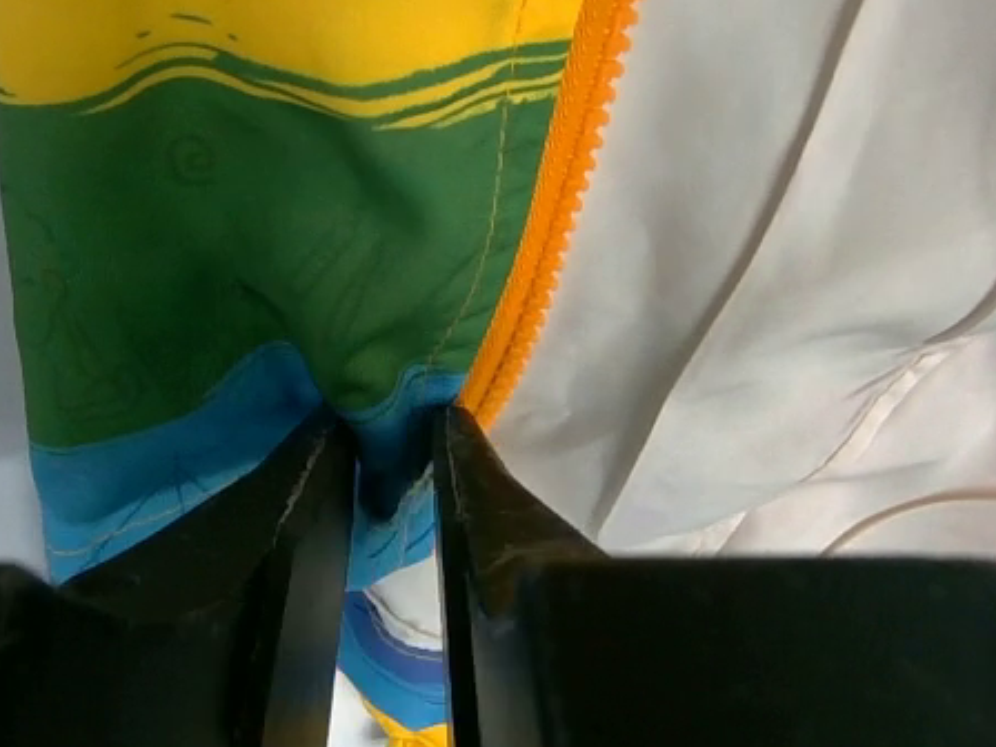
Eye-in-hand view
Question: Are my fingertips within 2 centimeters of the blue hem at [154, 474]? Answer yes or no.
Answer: No

